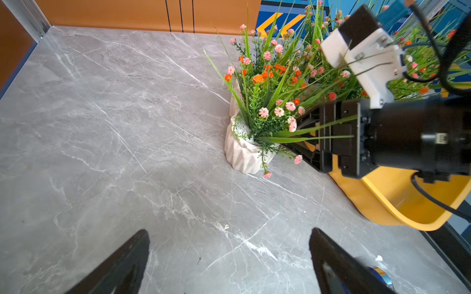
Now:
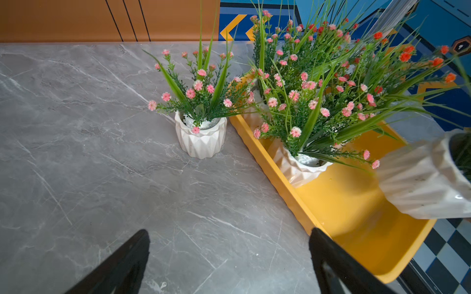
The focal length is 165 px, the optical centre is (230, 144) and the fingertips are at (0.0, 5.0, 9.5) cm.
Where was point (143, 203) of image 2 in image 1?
[204, 161]
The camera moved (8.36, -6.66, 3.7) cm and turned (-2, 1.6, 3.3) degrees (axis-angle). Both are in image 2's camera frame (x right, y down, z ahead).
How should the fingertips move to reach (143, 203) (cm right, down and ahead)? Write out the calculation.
In image 1: (204, 161)
Lens distortion: small
With the camera's turn undone = (204, 161) rotated by (2, -1.6, -3.3) degrees = (200, 157)
Parallax in x = 200 - 143 = 57 px
Pixels from centre = 200 - 230 = -30 px
Depth = (focal length * move right - pixels from centre * move ahead) / parallax = (165 * 8.36 - (-30) * 3.7) / 57 = (1379.4 - (-111)) / 57 = 1490.4 / 57 = 26.1 cm
Right of the camera ~ -13.7 cm
Down from the camera ~ 8.8 cm
From the fingertips = (right, down, depth) - fingertips = (-13.7, 8.8, 26.1) - (0.0, 5.0, 9.5) = (-13.7, 3.8, 16.6) cm
If I closed now, would that point be between the fingertips? no
